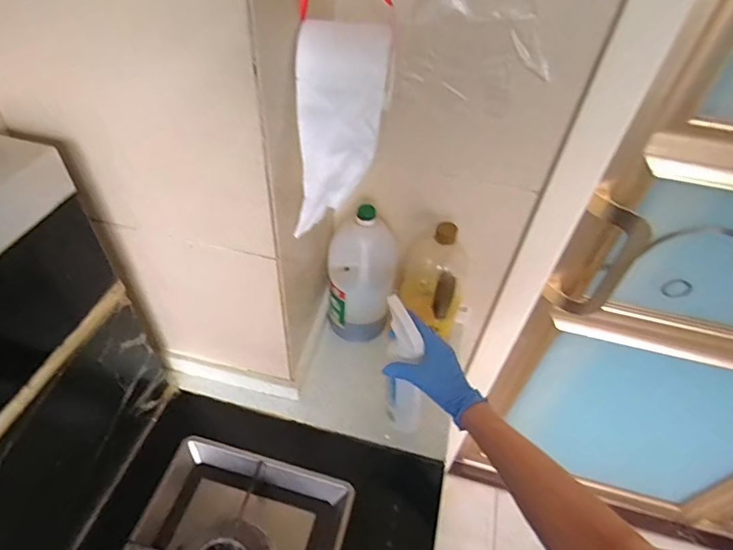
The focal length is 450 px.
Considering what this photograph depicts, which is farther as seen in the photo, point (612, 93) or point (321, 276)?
point (321, 276)

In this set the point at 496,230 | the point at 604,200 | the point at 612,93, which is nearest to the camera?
the point at 612,93

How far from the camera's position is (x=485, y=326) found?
959mm

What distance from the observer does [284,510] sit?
69.9cm

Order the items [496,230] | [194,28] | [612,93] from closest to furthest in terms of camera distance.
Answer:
[194,28]
[612,93]
[496,230]

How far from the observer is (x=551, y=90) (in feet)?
2.055

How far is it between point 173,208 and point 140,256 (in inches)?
5.04

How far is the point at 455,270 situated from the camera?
837 mm

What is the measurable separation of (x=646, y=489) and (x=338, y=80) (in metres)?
1.639

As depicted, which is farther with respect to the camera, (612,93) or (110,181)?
(612,93)

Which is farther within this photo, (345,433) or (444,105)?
(345,433)

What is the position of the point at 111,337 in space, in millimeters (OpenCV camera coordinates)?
(-355, 87, 620)

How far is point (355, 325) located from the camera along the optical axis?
84.2 centimetres

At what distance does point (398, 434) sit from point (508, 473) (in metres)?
0.262

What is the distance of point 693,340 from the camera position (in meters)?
0.941

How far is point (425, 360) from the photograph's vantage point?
23.73 inches

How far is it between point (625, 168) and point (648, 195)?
3.04 inches

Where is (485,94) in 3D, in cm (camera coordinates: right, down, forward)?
(16.3, -24.8, 62.1)

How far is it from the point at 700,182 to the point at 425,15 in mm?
507

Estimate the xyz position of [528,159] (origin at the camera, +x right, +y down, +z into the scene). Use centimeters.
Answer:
(25.1, -17.9, 70.0)

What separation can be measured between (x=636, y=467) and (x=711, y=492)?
24.3 cm

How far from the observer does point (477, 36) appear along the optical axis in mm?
588

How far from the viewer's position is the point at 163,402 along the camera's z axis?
76.6 centimetres
